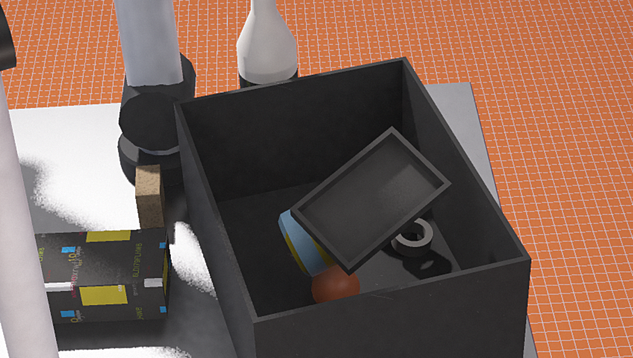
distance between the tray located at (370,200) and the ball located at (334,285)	0.11 m
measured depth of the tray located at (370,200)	1.52 m
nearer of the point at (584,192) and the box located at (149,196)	the box located at (149,196)
